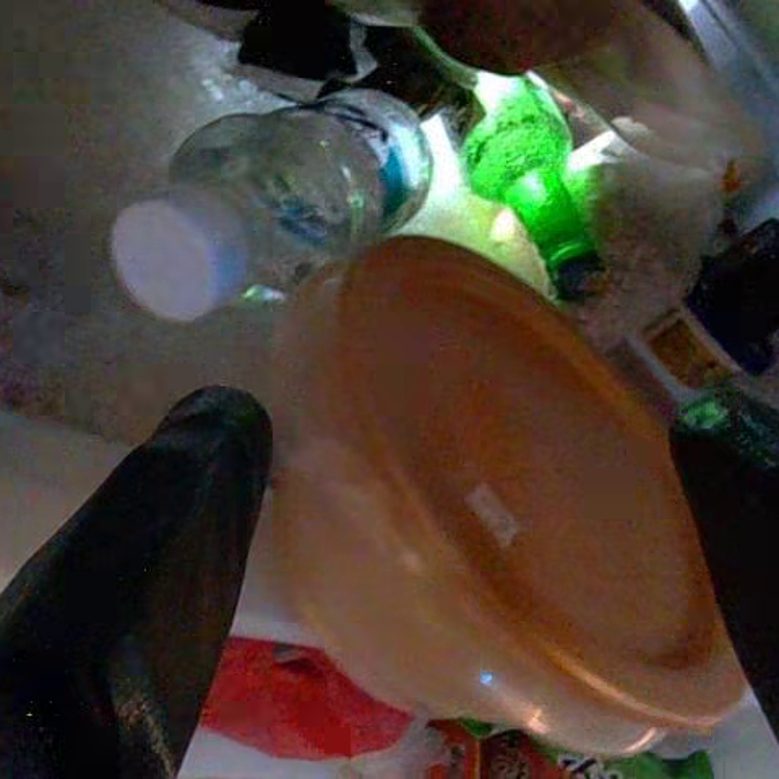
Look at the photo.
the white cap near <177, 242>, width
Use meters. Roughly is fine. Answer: Something like 0.03 meters.
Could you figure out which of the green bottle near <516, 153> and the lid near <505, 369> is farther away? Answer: Farther: the green bottle
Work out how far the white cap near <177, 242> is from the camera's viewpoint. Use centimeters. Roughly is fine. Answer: It's 16 centimeters away.
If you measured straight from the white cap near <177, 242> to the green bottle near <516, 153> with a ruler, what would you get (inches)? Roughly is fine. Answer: Close to 9 inches.
